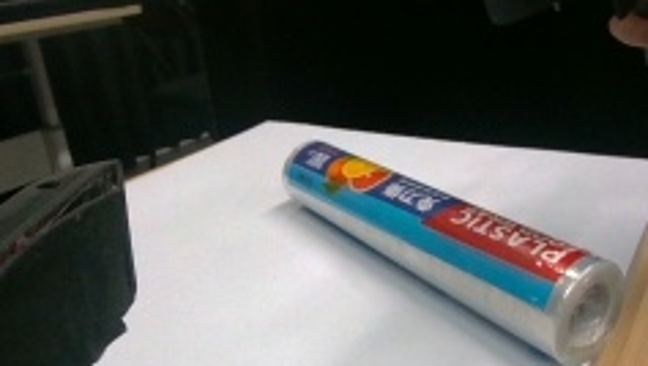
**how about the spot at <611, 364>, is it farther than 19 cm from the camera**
yep

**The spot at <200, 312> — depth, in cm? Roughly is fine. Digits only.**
41

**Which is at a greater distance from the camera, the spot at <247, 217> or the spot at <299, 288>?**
spot at <247, 217>

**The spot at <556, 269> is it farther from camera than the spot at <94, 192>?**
yep

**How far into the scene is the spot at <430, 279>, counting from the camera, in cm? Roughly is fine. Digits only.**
38

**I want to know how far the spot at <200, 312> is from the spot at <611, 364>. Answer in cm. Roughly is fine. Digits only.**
26

